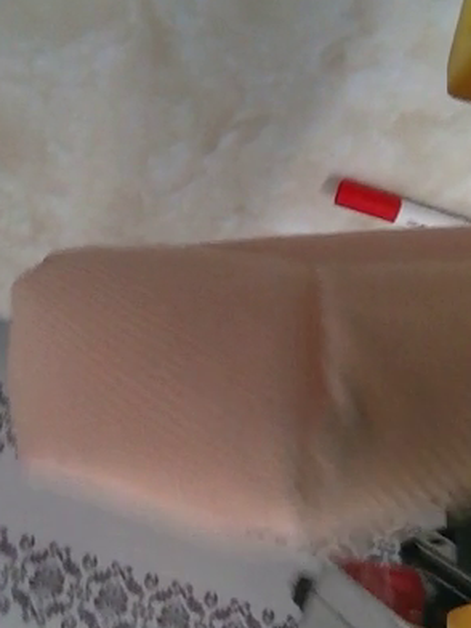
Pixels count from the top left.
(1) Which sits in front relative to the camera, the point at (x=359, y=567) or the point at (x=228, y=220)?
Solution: The point at (x=359, y=567).
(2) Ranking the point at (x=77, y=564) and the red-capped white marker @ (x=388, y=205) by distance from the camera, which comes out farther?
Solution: The point at (x=77, y=564).
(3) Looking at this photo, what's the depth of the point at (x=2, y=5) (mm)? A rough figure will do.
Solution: Approximately 348 mm.
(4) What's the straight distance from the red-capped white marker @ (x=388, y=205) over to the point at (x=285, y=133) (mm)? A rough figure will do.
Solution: Approximately 74 mm.
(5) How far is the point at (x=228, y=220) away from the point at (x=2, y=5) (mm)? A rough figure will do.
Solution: Approximately 180 mm.
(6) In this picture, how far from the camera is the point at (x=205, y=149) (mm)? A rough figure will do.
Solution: Approximately 393 mm.
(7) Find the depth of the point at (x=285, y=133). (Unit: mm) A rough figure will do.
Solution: Approximately 372 mm.
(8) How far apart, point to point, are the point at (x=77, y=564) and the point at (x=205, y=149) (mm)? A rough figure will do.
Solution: Approximately 387 mm.
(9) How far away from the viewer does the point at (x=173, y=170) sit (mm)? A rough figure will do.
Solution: Approximately 412 mm.
